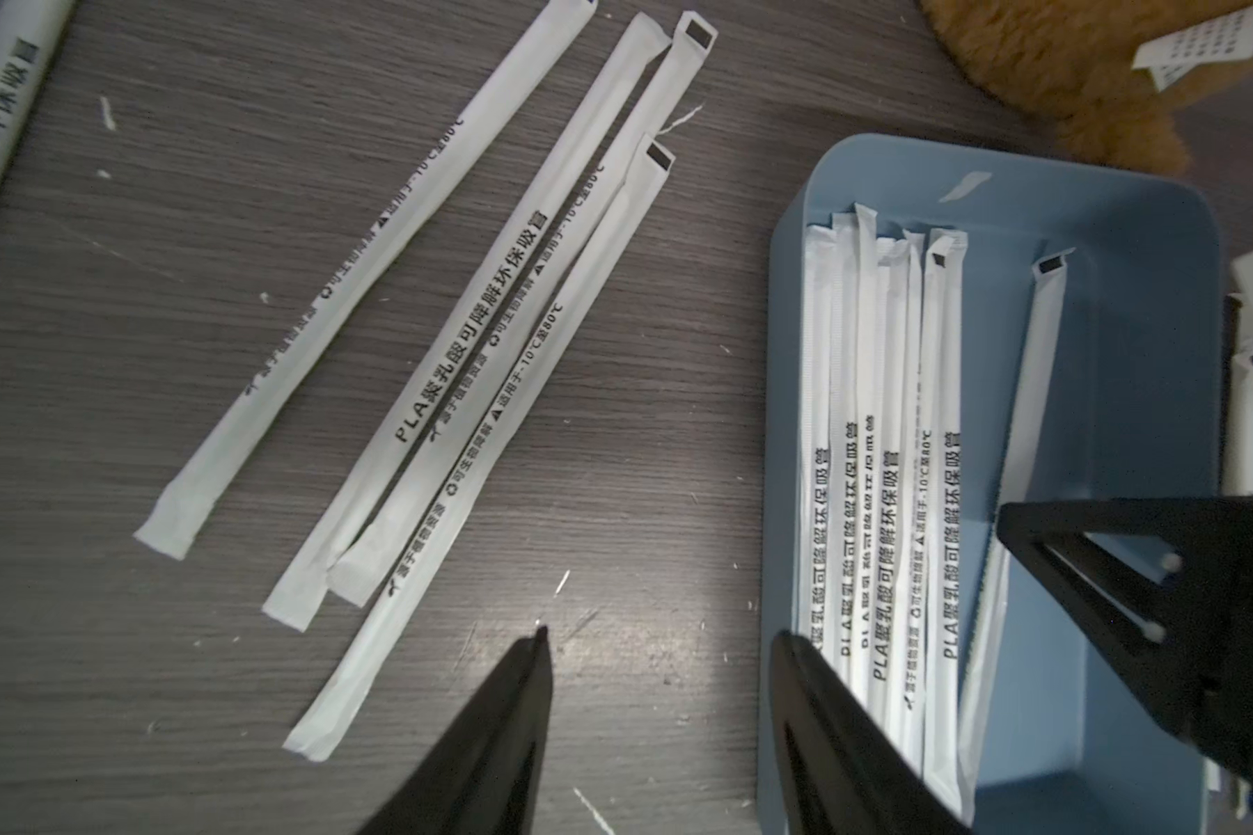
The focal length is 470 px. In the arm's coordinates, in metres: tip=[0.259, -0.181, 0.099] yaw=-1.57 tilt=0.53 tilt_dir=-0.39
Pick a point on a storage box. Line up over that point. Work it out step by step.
Storage box: at (1082, 767)
Where the gripper would land: (601, 549)
Offset right in the image ~ 0.221 m
Offset up in the image ~ -0.107 m
Image right, in the arm's axes = (cos(yaw), sin(yaw)) = (cos(-1.57), sin(-1.57)) = (0.001, -1.000)
Image up, in the arm's axes = (-sin(yaw), cos(yaw)) = (1.000, 0.001)
Move = offset right * image right + offset up * image up = 0.221 * (0.001, -1.000) + (-0.107) * (1.000, 0.001) = (-0.107, -0.221) m
Target = tip + move = (0.259, -0.181) + (-0.107, -0.221) = (0.152, -0.402) m
Length of the move = sqrt((-0.107)**2 + (-0.221)**2) = 0.246 m
Lined up before moving (within 0.02 m)? 0.246 >= 0.02, so no
